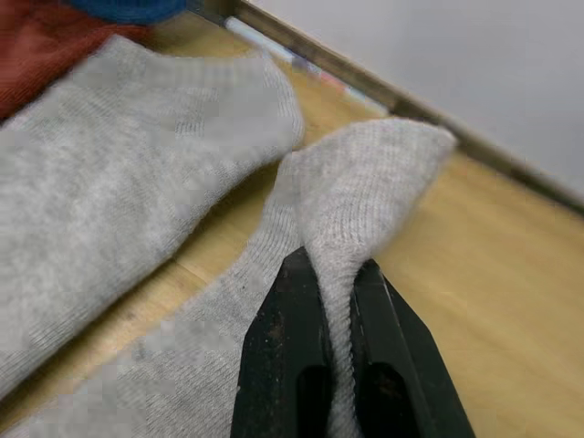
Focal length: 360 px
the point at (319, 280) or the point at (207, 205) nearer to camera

point at (319, 280)

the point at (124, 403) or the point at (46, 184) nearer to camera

point at (124, 403)

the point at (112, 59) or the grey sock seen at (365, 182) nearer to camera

grey sock seen at (365, 182)

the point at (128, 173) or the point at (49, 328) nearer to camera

point at (49, 328)

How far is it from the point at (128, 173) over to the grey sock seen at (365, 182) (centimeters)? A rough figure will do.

8

